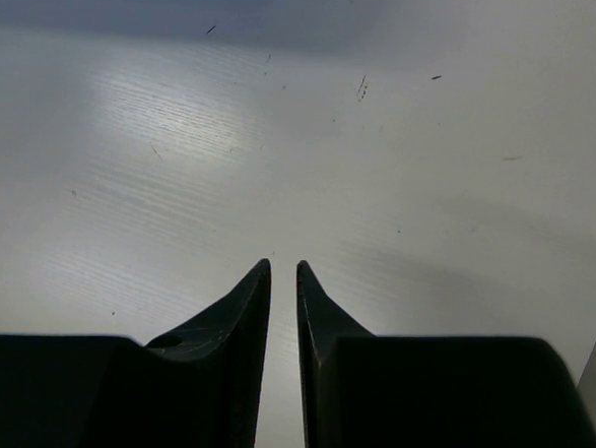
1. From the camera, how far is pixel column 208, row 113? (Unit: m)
0.291 m
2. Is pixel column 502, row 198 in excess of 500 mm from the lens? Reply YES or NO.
NO
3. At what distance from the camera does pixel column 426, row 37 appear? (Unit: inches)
11.0 in
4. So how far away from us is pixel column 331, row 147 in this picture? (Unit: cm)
29.3 cm
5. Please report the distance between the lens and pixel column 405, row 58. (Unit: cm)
28.2 cm
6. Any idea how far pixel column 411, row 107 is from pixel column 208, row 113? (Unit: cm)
14.8 cm
